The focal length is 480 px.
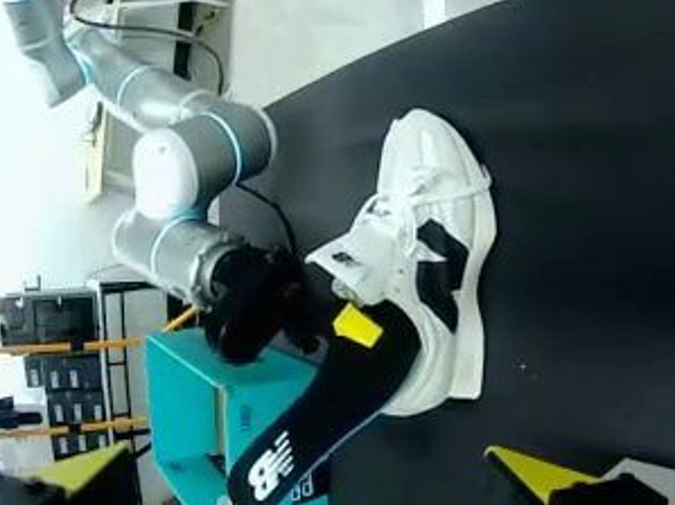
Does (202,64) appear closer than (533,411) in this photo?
No

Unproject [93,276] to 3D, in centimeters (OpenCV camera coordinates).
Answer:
(-167.2, 14.2, 296.9)

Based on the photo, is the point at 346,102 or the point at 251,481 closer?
the point at 251,481

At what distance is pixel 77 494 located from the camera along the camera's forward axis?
6.8 cm

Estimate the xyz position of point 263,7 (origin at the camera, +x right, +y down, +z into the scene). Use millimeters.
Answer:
(-392, -1383, 2399)

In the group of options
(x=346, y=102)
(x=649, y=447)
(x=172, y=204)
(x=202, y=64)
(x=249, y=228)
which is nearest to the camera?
(x=649, y=447)

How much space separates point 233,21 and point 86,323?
2.099 meters

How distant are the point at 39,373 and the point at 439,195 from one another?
2879 millimetres

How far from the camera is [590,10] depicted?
329mm

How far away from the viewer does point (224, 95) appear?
110.68 inches

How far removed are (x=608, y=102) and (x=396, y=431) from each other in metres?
0.415

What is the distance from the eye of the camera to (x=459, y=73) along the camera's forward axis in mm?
453

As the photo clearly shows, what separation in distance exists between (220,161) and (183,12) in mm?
3440

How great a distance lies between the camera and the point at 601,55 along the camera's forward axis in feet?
1.074

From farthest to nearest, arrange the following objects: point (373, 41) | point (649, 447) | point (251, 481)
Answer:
point (373, 41), point (251, 481), point (649, 447)

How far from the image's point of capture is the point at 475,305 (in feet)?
1.420

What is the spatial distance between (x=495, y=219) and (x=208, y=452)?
80.1 centimetres

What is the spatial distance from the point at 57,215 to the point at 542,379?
3.218 metres

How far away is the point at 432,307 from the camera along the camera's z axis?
1.315 ft

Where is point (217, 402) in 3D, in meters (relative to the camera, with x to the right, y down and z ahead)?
(-0.248, 0.312, 0.936)

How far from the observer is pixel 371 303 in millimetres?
398

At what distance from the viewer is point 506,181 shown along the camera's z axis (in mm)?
414
